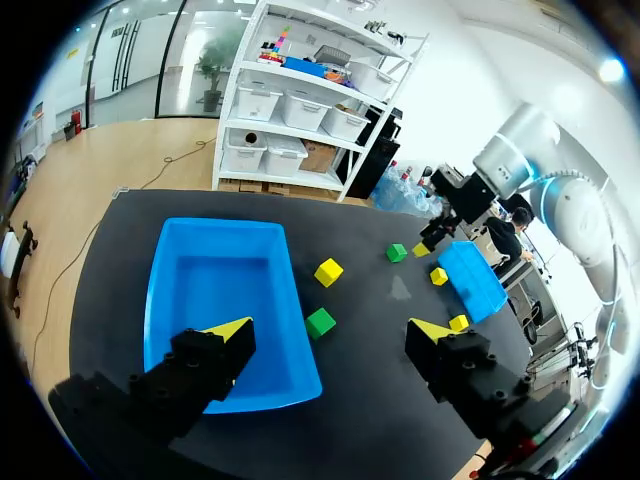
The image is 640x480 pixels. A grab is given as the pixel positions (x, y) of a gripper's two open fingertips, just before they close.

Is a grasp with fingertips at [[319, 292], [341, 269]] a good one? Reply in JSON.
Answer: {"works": true}

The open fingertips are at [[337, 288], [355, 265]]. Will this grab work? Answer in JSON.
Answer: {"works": false, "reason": "slips"}

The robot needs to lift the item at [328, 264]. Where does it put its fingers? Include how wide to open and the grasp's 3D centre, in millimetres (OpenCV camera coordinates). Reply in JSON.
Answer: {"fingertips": [[315, 265], [338, 286]], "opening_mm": 53, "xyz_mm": [-5, 53, 348]}

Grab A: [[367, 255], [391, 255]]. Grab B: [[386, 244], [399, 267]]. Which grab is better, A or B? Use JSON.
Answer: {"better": "B", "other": "finger_hits_object"}

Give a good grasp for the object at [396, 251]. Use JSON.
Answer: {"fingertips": [[386, 243], [402, 267]]}

